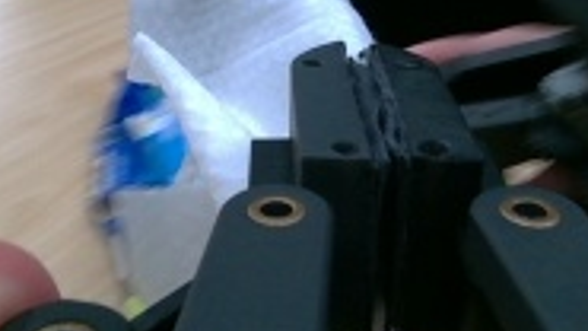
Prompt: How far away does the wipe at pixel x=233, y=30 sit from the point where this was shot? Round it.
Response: 6 inches

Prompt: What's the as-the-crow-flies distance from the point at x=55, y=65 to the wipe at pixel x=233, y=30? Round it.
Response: 14 inches

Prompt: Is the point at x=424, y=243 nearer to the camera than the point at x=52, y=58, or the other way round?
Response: the point at x=424, y=243

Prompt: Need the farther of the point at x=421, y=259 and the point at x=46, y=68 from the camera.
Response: the point at x=46, y=68

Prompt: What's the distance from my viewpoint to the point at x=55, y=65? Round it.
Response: 19 inches

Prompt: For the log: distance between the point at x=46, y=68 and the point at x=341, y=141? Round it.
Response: 17 inches

